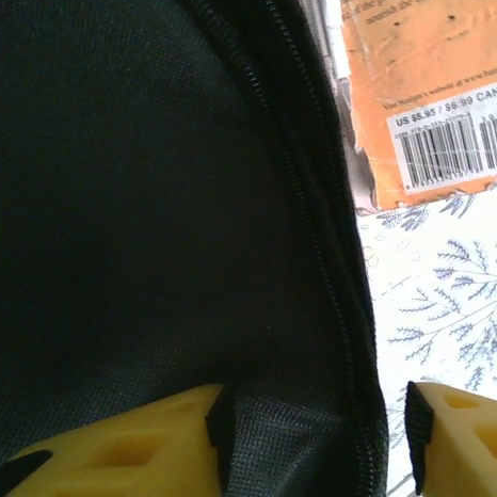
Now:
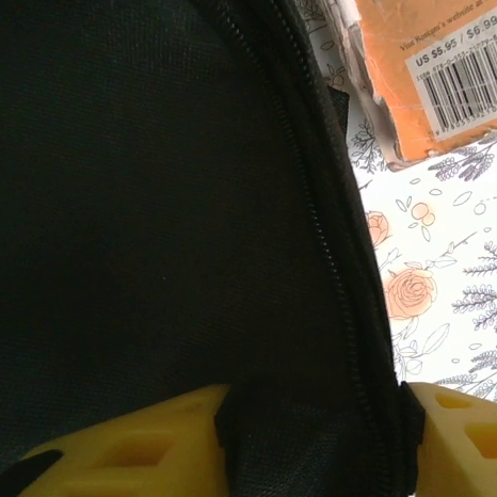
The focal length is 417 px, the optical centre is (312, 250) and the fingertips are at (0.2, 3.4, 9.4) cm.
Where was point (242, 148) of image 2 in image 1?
[251, 189]
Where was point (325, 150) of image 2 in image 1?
[330, 202]
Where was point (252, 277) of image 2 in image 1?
[249, 303]
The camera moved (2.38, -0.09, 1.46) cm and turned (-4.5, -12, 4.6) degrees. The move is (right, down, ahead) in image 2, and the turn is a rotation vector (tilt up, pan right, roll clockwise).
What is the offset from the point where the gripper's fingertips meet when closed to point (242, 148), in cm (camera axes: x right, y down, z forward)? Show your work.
Match in image 1: (251, 189)
Lens distortion: small
Without the rotation = (251, 189) rotated by (4.5, 12, -4.6) degrees = (332, 157)
Parallax in x = 332 - 242 = 90 px
Pixels from centre = 332 - 312 = 20 px
Depth = (focal length * move right - pixels from centre * move ahead) / parallax = (417 * 2.38 - 20 * 1.46) / 90 = (992.46 - 29.2) / 90 = 963.26 / 90 = 10.7 cm
Right of the camera = (x - centre x) * depth / focal length = (242 - 312) * 10.7 / 417 = -1.8 cm
Down from the camera = (y - centre y) * depth / focal length = (148 - 250) * 10.7 / 417 = -2.6 cm
Offset = (right, down, depth) - fingertips = (-1.8, -2.6, 10.7) - (0.2, 3.4, 9.4) = (-2.0, -6.0, 1.3) cm
Between the fingers? no
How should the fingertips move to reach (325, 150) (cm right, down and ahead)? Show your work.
Match in image 1: (330, 202)
Lens distortion: small
Without the rotation = (330, 202) rotated by (4.5, 12, -4.6) degrees = (415, 161)
Parallax in x = 415 - 325 = 90 px
Pixels from centre = 415 - 312 = 103 px
Depth = (focal length * move right - pixels from centre * move ahead) / parallax = (417 * 2.38 - 103 * 1.46) / 90 = (992.46 - 150.38) / 90 = 842.08 / 90 = 9.4 cm
Right of the camera = (x - centre x) * depth / focal length = (325 - 312) * 9.4 / 417 = 0.3 cm
Down from the camera = (y - centre y) * depth / focal length = (150 - 250) * 9.4 / 417 = -2.3 cm
Offset = (right, down, depth) - fingertips = (0.3, -2.3, 9.4) - (0.2, 3.4, 9.4) = (0.1, -5.7, 0.0) cm
Between the fingers? no
